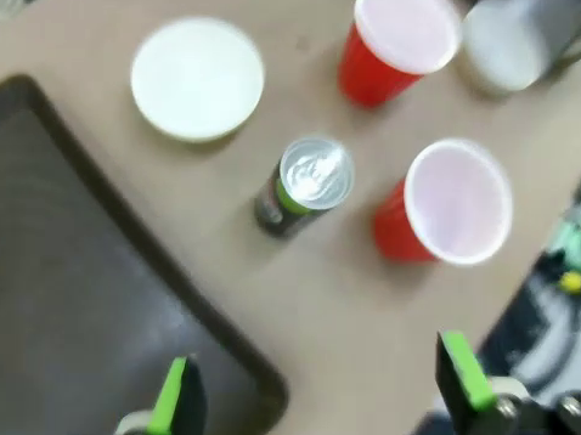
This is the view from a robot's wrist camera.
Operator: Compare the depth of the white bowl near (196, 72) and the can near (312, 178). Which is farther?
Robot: From the camera's viewpoint, the farther of the white bowl near (196, 72) and the can near (312, 178) is the white bowl.
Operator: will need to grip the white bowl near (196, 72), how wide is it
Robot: The white bowl near (196, 72) is roughly 10.9 centimeters across.
